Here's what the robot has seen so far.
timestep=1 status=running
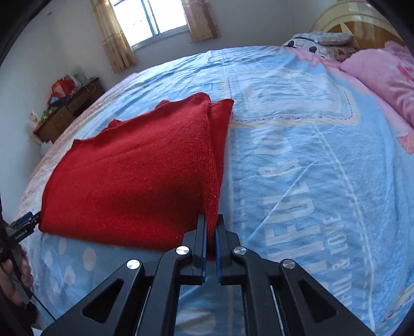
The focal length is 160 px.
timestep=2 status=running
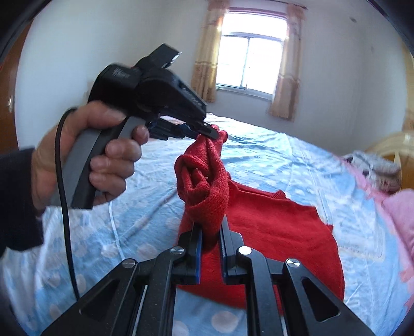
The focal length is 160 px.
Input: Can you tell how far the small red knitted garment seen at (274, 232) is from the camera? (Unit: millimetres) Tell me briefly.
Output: Maybe 230 mm.
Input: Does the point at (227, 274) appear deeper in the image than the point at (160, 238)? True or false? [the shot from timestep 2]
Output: False.
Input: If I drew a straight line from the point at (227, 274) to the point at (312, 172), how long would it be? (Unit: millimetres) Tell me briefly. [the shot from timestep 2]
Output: Close to 633 mm.
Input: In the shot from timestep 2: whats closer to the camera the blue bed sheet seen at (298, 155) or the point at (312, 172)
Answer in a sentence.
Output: The point at (312, 172) is closer to the camera.
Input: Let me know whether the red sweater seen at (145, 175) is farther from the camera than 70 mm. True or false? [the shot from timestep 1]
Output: True.
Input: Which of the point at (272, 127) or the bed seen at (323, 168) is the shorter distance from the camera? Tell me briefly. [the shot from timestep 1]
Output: The bed seen at (323, 168), I think.
